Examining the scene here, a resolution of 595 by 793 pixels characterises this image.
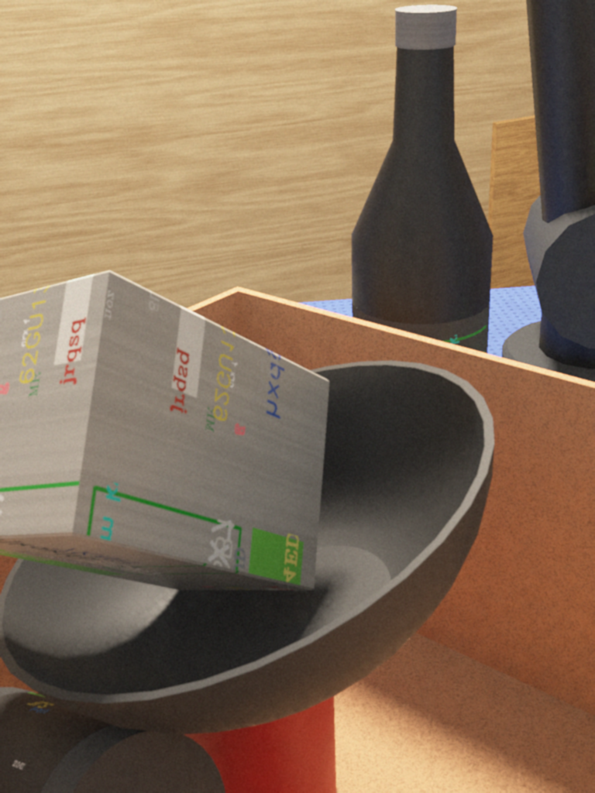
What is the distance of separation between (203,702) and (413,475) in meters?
0.14

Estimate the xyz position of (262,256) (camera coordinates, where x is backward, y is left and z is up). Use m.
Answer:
(-2.905, 0.098, 0.389)

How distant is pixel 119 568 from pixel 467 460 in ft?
0.40

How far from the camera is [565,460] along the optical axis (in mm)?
449

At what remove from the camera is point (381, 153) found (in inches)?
114.24

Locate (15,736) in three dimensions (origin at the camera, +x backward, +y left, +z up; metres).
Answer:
(-0.336, 0.091, -0.109)

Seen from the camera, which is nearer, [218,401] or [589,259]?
[218,401]

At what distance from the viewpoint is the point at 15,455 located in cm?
30.4

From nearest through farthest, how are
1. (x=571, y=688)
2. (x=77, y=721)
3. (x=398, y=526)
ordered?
1. (x=77, y=721)
2. (x=398, y=526)
3. (x=571, y=688)

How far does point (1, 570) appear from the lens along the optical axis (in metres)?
0.47

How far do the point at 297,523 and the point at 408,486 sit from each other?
0.165 ft

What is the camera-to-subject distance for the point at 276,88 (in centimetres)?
272.4

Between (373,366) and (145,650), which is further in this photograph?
(373,366)

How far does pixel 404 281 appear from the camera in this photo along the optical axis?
536 millimetres

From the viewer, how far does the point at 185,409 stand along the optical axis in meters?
0.32

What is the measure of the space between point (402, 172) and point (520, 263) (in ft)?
6.07

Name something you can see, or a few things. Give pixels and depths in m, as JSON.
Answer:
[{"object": "box", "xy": [155, 443], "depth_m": 0.309}]

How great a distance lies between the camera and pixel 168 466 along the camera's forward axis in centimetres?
31.3
